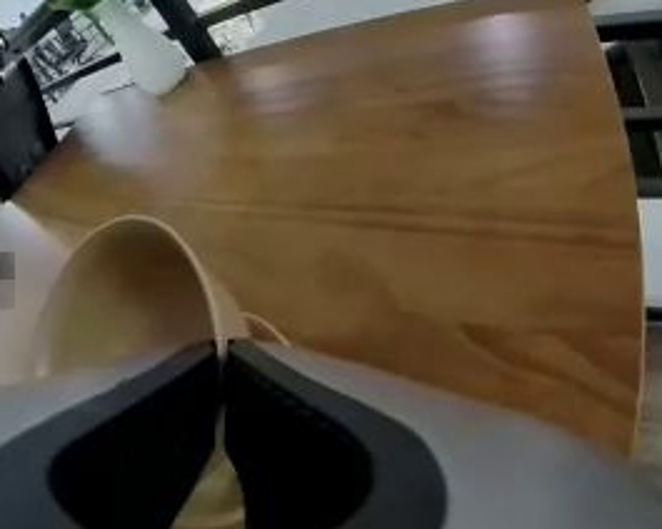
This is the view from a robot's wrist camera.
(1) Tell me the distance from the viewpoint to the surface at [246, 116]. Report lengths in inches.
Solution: 17.4 in
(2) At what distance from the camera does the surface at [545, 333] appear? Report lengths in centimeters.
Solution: 20.8 cm
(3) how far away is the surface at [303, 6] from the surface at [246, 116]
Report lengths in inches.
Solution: 82.9 in
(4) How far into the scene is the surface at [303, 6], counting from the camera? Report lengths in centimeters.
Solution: 201.5 cm
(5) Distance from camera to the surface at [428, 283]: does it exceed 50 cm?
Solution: No
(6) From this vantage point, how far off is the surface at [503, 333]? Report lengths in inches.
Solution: 8.5 in
